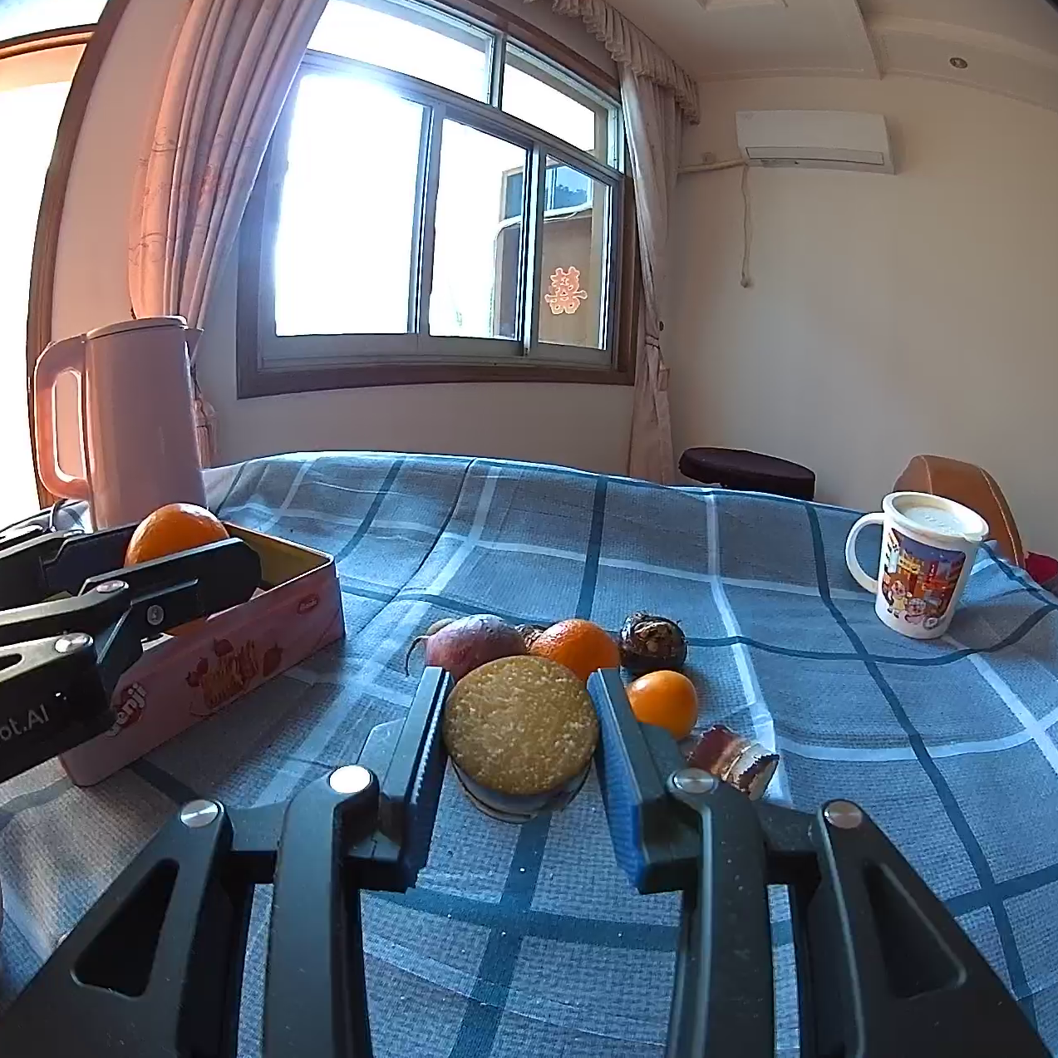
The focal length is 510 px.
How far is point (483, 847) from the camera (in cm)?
16.8
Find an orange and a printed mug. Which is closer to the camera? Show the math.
Orange: at (577, 643), depth ≈ 23.8 cm
Printed mug: at (932, 538), depth ≈ 28.1 cm
Compare the depths: 23.8 < 28.1
Closer to the camera: orange
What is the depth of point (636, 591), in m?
0.381
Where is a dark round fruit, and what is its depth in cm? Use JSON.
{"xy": [651, 643], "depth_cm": 27.5}
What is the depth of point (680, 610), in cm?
35.8
